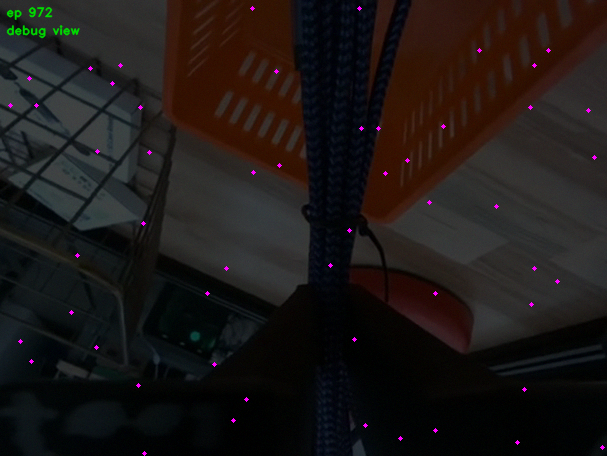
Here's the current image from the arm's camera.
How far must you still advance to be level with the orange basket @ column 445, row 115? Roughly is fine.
8 cm
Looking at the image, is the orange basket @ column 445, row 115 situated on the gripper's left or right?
right
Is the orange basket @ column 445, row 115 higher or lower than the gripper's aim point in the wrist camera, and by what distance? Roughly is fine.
up by 4 cm
